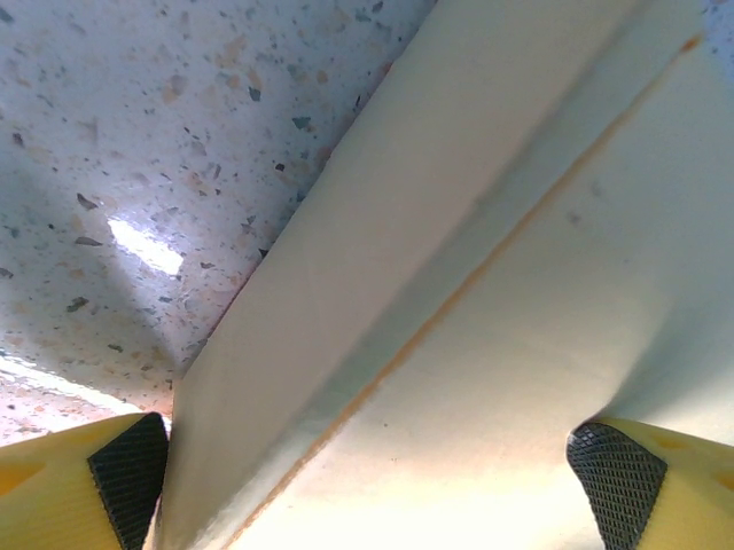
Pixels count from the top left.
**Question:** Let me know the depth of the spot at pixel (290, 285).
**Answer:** 2.9 inches, roughly.

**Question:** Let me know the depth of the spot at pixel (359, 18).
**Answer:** 2.7 inches, roughly.

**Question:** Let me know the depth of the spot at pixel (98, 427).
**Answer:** 3.2 inches, roughly.

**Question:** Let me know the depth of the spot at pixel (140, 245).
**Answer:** 3.1 inches, roughly.

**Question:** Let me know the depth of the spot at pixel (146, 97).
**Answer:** 2.6 inches, roughly.

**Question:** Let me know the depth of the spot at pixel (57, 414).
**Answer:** 3.8 inches, roughly.

